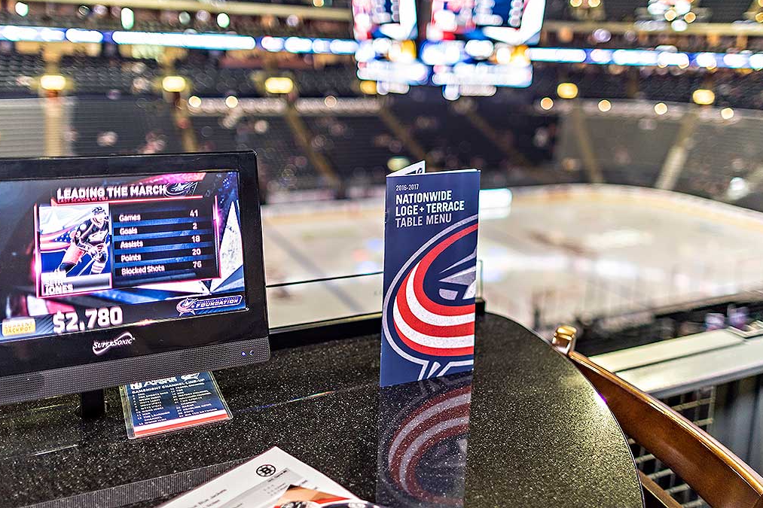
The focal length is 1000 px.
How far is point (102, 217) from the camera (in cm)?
96.8
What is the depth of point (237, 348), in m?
1.02
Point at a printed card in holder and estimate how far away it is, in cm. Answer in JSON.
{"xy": [429, 273], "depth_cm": 108.4}
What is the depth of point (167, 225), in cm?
98.9
